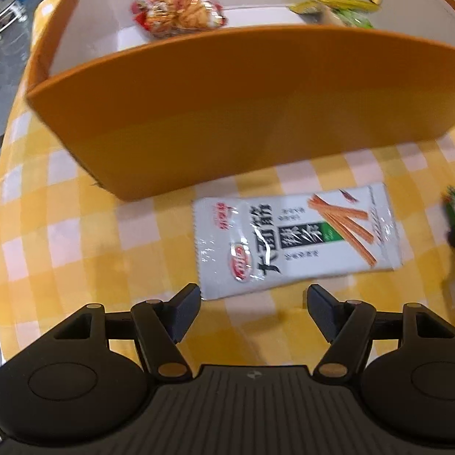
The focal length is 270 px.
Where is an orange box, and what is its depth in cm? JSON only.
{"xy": [252, 102], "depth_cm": 11.1}
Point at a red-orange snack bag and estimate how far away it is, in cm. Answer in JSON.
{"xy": [179, 13], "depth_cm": 17.5}
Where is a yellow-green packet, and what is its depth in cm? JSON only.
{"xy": [340, 4], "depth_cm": 18.8}
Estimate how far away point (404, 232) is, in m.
0.185
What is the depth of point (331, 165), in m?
0.191
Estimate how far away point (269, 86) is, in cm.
10.2
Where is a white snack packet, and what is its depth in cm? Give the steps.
Position in the image: (295, 239)
Edge pixels: (290, 195), (301, 279)
Apparent size = √((301 − 290)² + (279 − 195)²) = 85 px
Physical size ≈ 5.3 cm
Distance from the camera = focal length × physical size / apparent size = 270 × 5.3 / 85 = 16.8 cm
